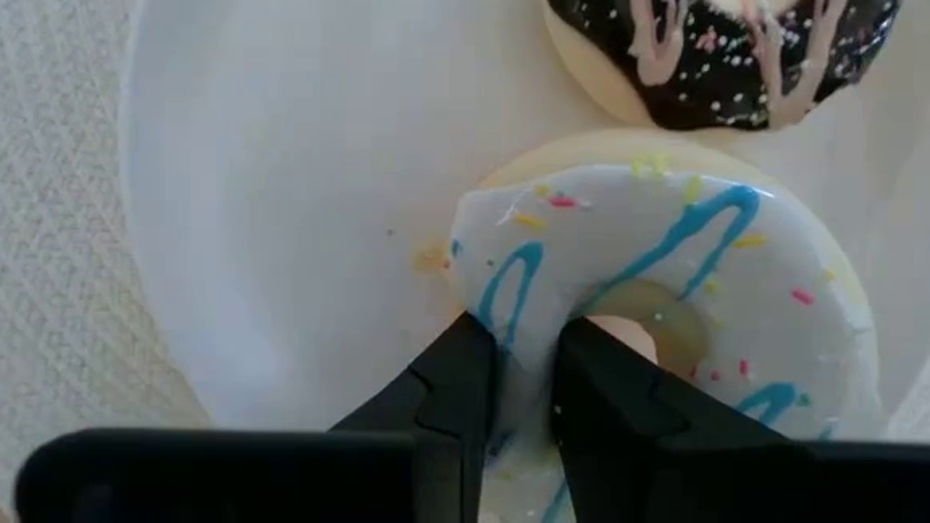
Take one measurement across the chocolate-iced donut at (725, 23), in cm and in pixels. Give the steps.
Real size ≈ 7.3 cm
Edge pixels: (551, 36), (887, 36)
Size in pixels = 887 - 551 = 336 px
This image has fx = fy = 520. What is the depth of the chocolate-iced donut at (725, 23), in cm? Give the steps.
Depth = focal length × real size / size in pixels = 520 × 7.3 / 336 = 11.3 cm
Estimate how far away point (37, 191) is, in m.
0.112
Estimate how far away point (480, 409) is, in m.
0.068
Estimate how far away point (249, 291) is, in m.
0.109
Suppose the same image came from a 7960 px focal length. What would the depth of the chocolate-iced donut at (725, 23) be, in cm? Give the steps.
Depth = focal length × real size / size in pixels = 7960 × 7.3 / 336 = 172.9 cm
